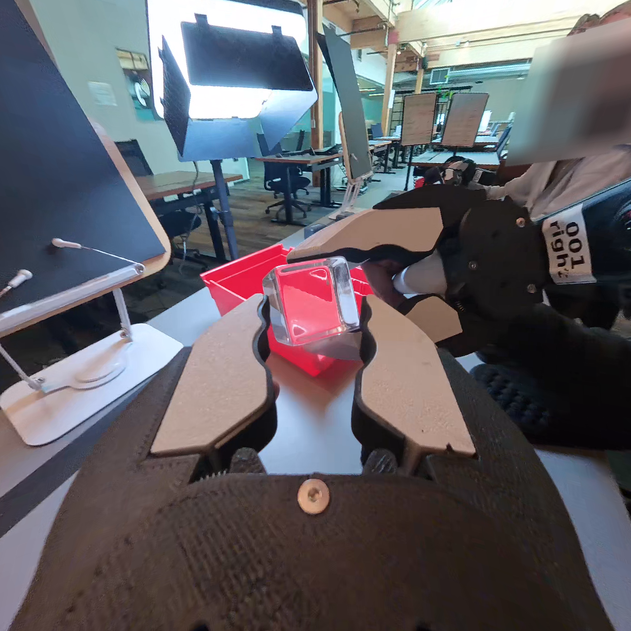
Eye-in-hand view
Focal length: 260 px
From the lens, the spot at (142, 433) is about 64 mm away.
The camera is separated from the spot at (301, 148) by 4426 mm.
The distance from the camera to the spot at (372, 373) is 82 mm.
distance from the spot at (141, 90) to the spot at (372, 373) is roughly 5762 mm
